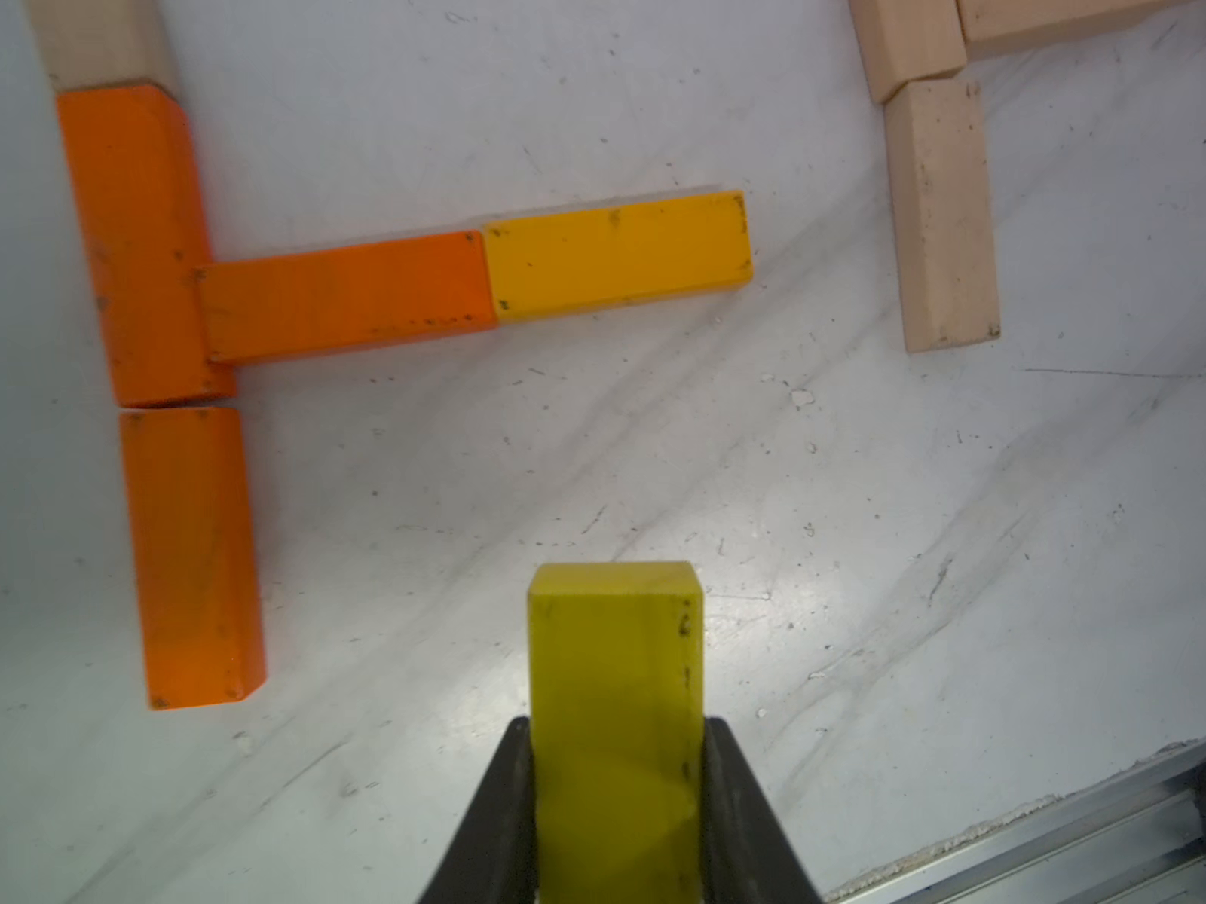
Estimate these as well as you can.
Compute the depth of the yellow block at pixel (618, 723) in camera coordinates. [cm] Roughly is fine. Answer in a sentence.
The camera sees the yellow block at pixel (618, 723) at a depth of 8 cm.
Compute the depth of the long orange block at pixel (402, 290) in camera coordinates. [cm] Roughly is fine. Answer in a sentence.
The camera sees the long orange block at pixel (402, 290) at a depth of 16 cm.
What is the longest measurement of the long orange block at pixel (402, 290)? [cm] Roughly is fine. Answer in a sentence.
The maximum extent of the long orange block at pixel (402, 290) is roughly 9 cm.
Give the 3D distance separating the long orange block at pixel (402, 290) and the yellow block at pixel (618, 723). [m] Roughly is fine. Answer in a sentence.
The long orange block at pixel (402, 290) and the yellow block at pixel (618, 723) are 0.14 m apart.
